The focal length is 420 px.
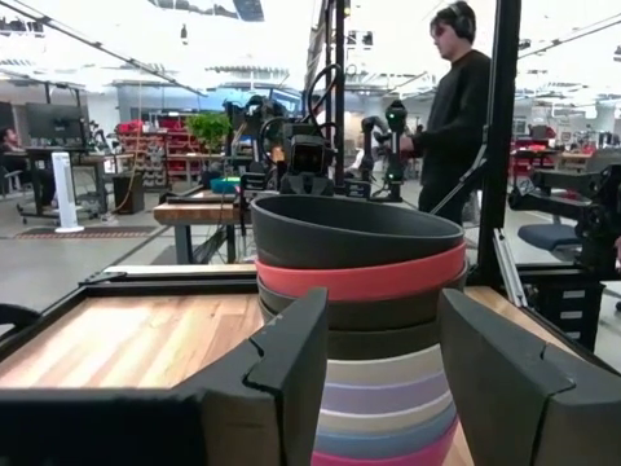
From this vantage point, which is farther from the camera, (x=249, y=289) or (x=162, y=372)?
(x=249, y=289)

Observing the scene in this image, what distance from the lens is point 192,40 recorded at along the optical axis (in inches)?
215.17

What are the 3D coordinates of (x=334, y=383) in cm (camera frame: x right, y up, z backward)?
(1.4, -8.9, -24.5)

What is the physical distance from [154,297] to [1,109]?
6.504m

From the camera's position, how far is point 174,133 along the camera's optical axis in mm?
5786

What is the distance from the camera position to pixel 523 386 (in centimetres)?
6.0

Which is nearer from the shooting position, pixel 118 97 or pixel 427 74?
pixel 427 74

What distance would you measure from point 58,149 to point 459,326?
628.8 centimetres

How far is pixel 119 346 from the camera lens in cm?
58.5

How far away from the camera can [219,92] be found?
5.641 m

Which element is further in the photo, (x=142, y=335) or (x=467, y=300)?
(x=142, y=335)

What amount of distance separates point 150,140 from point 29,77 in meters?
1.683

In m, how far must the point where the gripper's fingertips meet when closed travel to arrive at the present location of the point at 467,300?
0.022

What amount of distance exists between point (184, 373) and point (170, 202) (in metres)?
1.585

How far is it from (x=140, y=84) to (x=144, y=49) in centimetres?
44.1

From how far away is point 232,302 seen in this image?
73.7 centimetres

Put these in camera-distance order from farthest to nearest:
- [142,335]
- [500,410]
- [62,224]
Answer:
1. [62,224]
2. [142,335]
3. [500,410]

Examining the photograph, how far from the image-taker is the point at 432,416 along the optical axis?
256 millimetres

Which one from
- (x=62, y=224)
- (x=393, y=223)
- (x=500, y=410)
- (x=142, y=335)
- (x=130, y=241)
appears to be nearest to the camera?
(x=500, y=410)

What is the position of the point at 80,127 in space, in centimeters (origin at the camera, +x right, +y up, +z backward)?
(-287.7, 132.8, -556.8)

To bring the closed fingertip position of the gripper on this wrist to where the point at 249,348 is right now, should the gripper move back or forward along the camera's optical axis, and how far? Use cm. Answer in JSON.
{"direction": "back", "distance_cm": 3.4}

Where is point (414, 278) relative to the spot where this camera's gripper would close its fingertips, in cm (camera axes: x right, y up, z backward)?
(3.8, -0.6, -12.4)

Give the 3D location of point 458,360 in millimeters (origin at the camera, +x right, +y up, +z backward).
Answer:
(32, -27, -87)

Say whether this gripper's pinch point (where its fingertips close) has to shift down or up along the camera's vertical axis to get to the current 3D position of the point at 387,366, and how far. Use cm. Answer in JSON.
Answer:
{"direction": "down", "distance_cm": 5.8}

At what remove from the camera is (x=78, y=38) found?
5.503 meters

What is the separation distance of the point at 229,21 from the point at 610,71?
15.739 feet

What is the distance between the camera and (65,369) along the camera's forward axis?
528 millimetres
